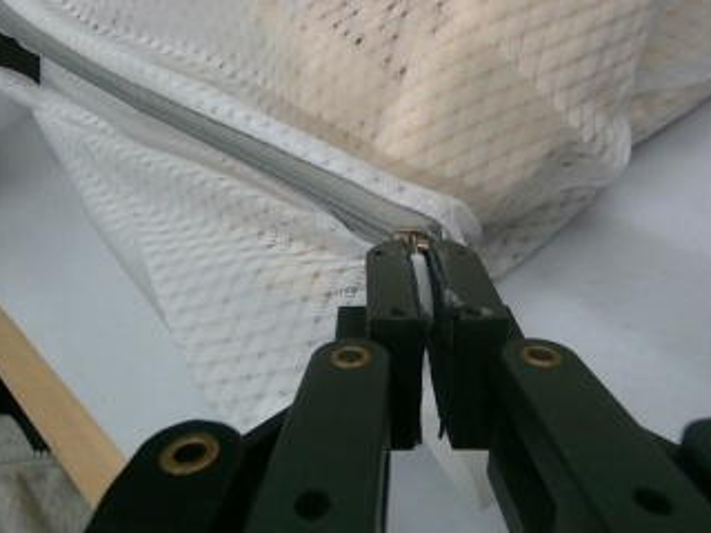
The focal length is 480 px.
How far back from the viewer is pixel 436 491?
0.551 ft

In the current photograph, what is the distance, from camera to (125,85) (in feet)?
0.691

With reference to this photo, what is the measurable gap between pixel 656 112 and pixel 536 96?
0.064 metres

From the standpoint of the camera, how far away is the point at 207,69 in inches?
7.89

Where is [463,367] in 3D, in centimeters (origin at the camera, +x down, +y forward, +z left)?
(1.6, 7.7, -1.8)

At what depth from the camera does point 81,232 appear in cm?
30.1

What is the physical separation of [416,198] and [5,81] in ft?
0.784

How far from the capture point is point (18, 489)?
0.882ft

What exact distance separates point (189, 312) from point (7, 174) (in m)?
0.279

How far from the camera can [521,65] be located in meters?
0.134

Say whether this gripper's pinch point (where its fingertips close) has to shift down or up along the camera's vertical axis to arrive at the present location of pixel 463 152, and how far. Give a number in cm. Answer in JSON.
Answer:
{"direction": "up", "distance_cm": 4.0}

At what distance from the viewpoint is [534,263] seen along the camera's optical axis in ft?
0.588

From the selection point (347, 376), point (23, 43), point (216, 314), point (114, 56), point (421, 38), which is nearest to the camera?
point (347, 376)

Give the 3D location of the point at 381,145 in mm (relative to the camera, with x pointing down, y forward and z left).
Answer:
(-38, 151, -8)

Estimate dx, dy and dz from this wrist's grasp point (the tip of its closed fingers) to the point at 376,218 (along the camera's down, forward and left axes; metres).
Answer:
(-0.021, 0.040, 0.010)

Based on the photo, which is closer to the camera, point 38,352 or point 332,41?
point 332,41

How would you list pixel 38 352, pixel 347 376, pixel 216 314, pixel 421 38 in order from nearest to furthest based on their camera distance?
1. pixel 347 376
2. pixel 421 38
3. pixel 216 314
4. pixel 38 352

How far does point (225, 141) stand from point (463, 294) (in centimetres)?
13.4

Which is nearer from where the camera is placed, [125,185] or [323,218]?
[323,218]

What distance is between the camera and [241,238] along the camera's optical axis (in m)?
0.182

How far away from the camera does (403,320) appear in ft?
0.257

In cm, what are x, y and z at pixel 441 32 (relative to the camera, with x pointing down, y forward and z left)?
(-6.8, 13.9, -2.5)

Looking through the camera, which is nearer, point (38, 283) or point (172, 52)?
point (172, 52)

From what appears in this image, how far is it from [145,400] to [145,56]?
0.514ft

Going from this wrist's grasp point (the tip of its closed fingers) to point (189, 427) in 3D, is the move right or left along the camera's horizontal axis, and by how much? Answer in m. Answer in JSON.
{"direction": "left", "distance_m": 0.037}

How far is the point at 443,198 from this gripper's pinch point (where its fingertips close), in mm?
36

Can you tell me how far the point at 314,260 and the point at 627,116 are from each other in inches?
4.57
